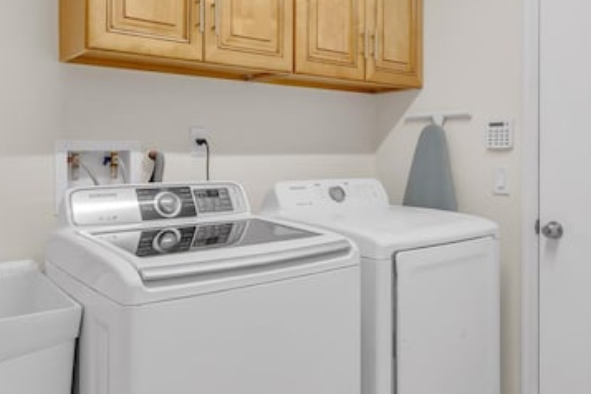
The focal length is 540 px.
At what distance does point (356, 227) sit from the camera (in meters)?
1.86

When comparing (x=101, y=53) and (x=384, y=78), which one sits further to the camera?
(x=384, y=78)

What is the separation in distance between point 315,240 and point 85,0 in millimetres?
1021

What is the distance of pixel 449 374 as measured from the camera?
1.93 m

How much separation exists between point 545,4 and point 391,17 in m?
0.68

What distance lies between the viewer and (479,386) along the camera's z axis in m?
2.07

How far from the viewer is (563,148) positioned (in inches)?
81.6

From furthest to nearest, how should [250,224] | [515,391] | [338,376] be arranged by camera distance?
[515,391] → [250,224] → [338,376]

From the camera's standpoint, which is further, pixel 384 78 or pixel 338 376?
pixel 384 78

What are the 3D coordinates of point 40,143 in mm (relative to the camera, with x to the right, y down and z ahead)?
(-889, -194, 1925)

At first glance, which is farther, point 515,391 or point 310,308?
point 515,391

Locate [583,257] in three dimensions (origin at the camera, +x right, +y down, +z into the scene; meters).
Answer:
(1.11, 0.23, 2.05)

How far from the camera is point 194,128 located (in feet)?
7.45

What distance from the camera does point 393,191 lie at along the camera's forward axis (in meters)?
2.80

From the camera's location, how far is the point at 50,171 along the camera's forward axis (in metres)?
1.94

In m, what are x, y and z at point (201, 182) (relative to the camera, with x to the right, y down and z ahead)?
(-0.35, -0.06, 2.06)

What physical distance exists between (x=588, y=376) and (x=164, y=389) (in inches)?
64.4

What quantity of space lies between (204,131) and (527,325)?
5.15 ft

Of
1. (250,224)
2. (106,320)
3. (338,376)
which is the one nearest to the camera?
(106,320)

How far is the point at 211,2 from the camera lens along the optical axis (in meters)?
1.87

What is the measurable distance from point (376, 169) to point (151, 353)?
1885mm

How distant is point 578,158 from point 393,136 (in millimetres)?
984

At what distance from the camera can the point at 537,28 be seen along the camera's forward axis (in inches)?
83.2
